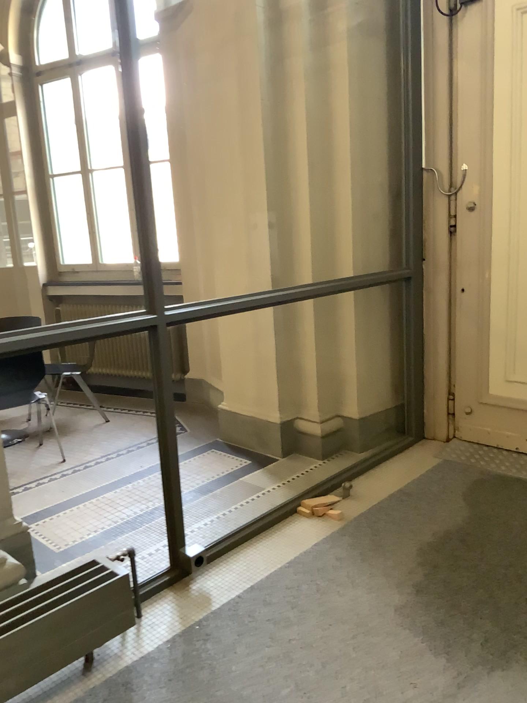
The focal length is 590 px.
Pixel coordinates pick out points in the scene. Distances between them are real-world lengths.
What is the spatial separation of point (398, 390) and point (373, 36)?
2250 millimetres

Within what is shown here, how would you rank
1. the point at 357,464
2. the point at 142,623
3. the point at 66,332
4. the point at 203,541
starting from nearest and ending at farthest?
the point at 66,332 < the point at 142,623 < the point at 203,541 < the point at 357,464

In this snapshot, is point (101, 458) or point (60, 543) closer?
point (60, 543)

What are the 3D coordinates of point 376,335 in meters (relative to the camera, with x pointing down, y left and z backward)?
(-0.10, -0.74, -3.90)

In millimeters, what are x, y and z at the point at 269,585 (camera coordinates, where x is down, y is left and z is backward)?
(979, -18, -2438)

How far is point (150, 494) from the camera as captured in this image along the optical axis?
339 centimetres

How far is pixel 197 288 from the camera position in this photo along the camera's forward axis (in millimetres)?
4824

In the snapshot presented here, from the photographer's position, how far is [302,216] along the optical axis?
11.8ft

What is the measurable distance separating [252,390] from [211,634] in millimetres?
1951

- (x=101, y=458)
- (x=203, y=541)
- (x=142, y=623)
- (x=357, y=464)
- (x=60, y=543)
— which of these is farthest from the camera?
(x=101, y=458)

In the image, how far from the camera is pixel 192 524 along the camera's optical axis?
2.94 metres

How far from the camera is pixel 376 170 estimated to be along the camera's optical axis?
3.64 m

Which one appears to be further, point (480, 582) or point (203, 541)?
point (203, 541)

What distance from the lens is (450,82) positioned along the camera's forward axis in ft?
11.4

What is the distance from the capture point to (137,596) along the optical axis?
2340 millimetres

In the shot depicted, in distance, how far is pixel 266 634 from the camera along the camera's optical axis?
214cm

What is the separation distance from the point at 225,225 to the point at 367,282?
1.07 metres

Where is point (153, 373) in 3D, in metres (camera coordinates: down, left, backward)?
(0.10, 0.45, -2.40)

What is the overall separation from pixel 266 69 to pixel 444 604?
9.87 feet

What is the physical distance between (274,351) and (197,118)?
198 cm

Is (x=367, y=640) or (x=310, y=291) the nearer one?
(x=367, y=640)

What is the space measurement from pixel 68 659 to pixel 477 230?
3.03 m

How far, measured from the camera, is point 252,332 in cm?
384
